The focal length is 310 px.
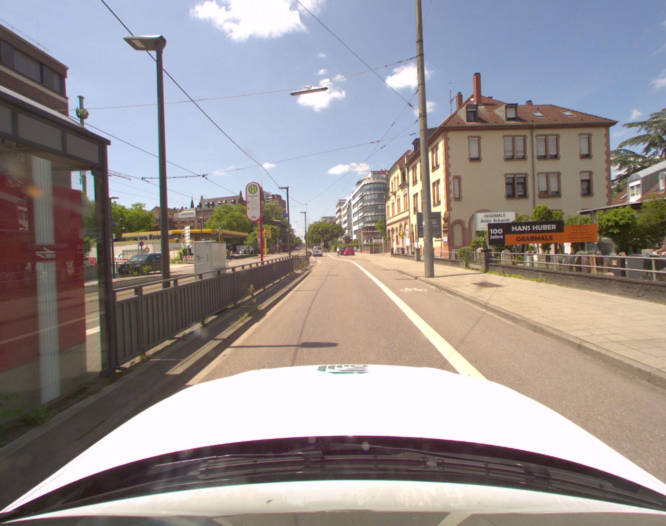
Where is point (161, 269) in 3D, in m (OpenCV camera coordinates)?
(-2.61, 0.10, 4.82)

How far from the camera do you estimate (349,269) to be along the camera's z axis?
20.7 metres

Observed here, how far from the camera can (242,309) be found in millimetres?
7320

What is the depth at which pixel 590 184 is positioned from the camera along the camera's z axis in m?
26.9

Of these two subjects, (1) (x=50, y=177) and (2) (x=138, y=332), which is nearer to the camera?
(1) (x=50, y=177)

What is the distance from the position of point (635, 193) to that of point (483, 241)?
4139cm

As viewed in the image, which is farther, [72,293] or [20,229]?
[72,293]

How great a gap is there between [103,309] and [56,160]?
168cm

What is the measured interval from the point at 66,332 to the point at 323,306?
548cm

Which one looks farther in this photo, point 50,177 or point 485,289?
point 485,289

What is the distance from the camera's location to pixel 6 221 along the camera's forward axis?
2509mm

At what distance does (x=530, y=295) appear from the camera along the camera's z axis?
315 inches

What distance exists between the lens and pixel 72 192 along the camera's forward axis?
3118mm

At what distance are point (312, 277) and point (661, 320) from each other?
12410 millimetres

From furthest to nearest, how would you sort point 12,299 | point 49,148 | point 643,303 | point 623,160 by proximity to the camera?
point 623,160, point 643,303, point 49,148, point 12,299

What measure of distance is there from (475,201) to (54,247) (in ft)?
93.4

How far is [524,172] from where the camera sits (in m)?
26.4

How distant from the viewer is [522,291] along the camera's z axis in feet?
28.3

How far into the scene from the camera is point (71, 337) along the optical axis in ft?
10.1

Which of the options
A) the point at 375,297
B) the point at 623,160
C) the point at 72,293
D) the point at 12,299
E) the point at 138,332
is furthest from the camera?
the point at 623,160

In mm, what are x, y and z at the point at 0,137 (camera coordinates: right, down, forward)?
(-2547, -953, 2391)

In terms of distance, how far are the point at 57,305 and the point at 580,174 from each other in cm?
3483

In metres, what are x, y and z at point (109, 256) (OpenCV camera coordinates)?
(-2.43, -0.07, 3.45)
